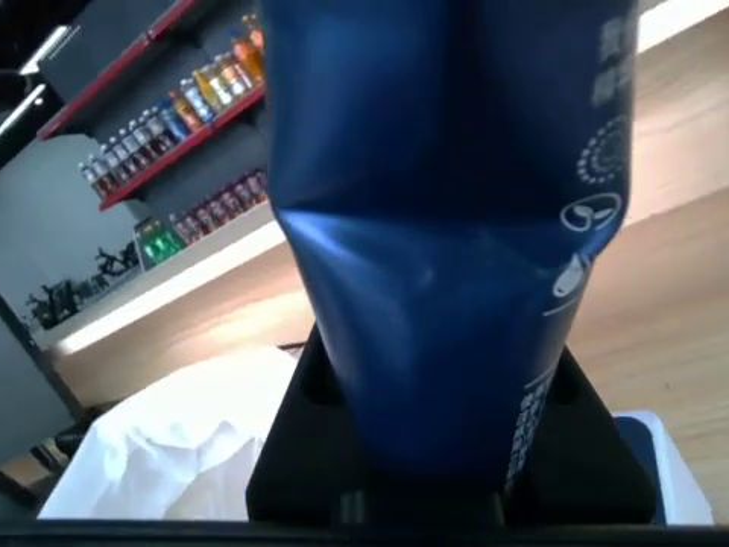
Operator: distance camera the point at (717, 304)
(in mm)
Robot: 297 mm
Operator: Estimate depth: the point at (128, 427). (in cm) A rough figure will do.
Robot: 40 cm
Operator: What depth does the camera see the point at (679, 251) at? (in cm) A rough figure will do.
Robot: 35 cm
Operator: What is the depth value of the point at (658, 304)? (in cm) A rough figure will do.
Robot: 33 cm
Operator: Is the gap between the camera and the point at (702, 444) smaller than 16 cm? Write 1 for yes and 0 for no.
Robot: 0
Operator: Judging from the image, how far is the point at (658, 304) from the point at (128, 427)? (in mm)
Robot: 401 mm
